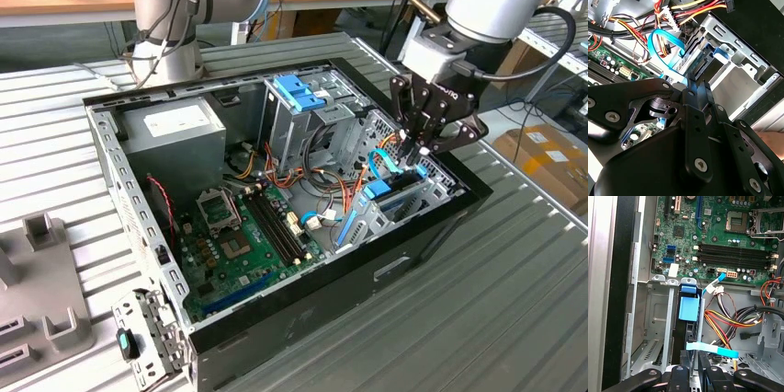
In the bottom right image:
The surface at [656, 374] sits 9.8 centimeters from the camera.
The disk at [688, 308] sits 18.5 centimeters from the camera.
The surface at [625, 211] sits 16.5 centimeters from the camera.
The surface at [652, 221] sits 30.8 centimeters from the camera.
The surface at [665, 289] sits 33.9 centimeters from the camera.
The surface at [694, 285] sits 18.5 centimeters from the camera.
The surface at [721, 258] sits 31.9 centimeters from the camera.
